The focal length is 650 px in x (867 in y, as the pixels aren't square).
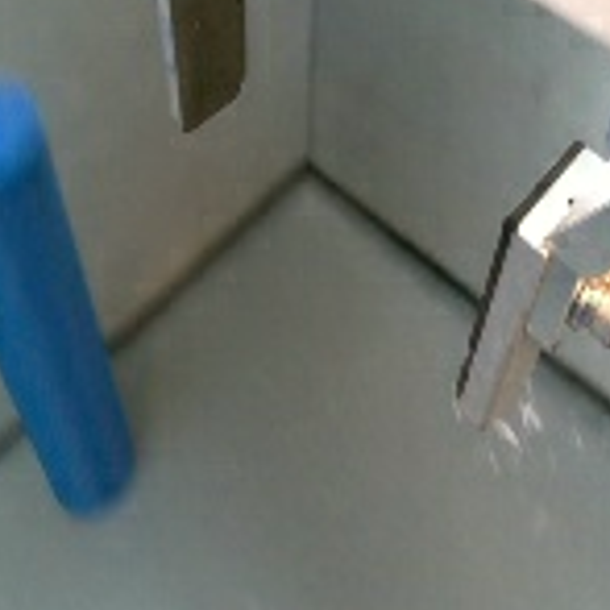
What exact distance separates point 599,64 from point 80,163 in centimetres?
26.1

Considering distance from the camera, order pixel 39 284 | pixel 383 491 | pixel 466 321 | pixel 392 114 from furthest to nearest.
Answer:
pixel 392 114
pixel 466 321
pixel 383 491
pixel 39 284

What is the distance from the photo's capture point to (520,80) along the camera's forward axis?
0.347 m

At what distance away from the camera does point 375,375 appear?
0.340 meters

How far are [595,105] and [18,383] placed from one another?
0.924ft

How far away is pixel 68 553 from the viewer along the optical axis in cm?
28.8

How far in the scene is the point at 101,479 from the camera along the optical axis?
0.936ft

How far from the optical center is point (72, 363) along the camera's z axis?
243 millimetres

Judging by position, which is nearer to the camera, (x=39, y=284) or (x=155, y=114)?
(x=39, y=284)

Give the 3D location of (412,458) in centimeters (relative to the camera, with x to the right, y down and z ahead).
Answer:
(5.2, 5.6, 31.4)

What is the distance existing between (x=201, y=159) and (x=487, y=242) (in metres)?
0.163

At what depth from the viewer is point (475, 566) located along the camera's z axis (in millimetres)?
285

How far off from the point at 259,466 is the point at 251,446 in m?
0.010

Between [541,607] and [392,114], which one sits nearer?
[541,607]

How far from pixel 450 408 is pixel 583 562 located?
0.081 metres

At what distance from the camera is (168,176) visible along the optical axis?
36.1 centimetres

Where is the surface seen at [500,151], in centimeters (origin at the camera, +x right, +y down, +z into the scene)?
(10.4, -6.1, 35.3)

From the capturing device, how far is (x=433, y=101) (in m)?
0.374

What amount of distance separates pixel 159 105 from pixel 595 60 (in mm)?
224

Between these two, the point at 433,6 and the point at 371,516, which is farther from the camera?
the point at 433,6

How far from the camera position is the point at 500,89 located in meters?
0.354

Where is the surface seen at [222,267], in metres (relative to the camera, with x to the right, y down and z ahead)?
(-0.048, -0.016, 0.380)

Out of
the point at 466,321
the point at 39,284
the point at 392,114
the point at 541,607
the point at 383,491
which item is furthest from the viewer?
the point at 392,114
